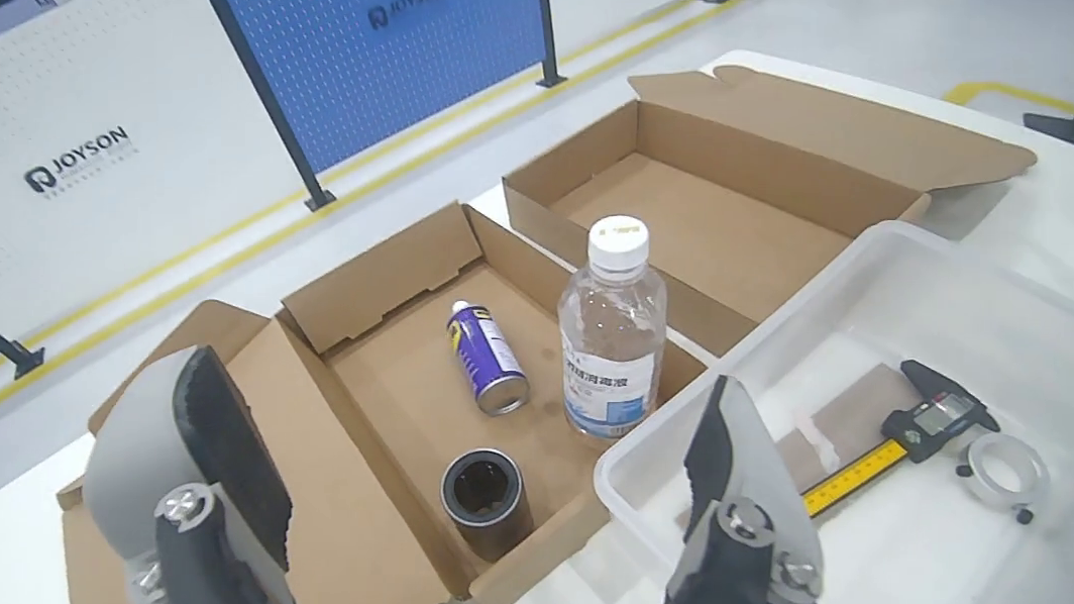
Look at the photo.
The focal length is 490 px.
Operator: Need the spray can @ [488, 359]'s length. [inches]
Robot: 4.1 inches.
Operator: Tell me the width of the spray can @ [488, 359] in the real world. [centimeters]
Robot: 4.1 centimeters.
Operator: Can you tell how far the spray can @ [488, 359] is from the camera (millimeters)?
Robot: 380 millimeters.
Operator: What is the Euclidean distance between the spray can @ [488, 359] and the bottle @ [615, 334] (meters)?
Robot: 0.130 meters.
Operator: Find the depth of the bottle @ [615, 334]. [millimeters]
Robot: 269 millimeters.
